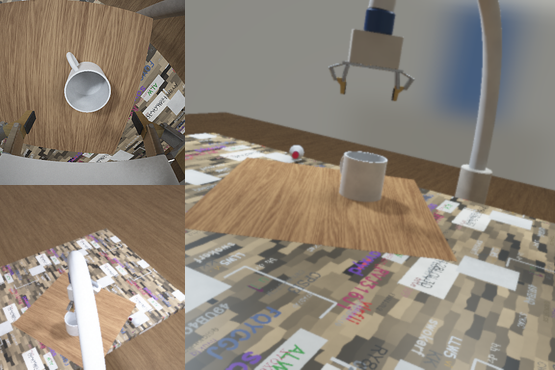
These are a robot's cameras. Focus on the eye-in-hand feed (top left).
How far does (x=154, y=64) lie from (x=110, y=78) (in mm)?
127

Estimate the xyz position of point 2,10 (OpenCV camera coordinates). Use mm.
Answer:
(-225, -211, 219)

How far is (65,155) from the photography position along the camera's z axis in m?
0.423

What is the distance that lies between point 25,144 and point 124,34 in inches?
18.85

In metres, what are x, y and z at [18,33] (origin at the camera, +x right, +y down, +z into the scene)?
(-0.180, -0.147, 0.250)

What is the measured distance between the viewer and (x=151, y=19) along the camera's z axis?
259 millimetres

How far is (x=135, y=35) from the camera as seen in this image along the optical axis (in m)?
0.276

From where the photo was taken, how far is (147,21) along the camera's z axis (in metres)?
0.262

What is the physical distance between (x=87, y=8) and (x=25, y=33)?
0.157 m

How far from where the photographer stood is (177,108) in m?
0.373

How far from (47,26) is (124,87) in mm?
245

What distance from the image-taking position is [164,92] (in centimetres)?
34.3

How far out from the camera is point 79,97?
29.8cm

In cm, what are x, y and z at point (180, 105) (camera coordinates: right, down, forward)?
(30.8, 4.6, 37.0)

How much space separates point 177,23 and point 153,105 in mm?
1195

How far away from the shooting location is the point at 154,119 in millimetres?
382

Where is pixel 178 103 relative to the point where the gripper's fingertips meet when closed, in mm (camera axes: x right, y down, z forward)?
(303, 16, 246)

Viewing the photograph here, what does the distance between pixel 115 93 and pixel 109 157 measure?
0.891ft

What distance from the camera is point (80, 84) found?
312mm
